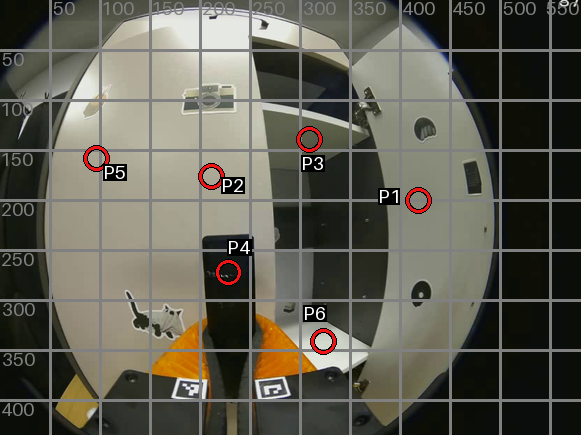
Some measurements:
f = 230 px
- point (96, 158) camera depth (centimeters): 12
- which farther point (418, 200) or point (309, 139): point (309, 139)
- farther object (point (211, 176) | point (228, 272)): point (211, 176)
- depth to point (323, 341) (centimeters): 42
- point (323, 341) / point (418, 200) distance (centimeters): 37
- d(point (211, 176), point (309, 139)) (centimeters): 26
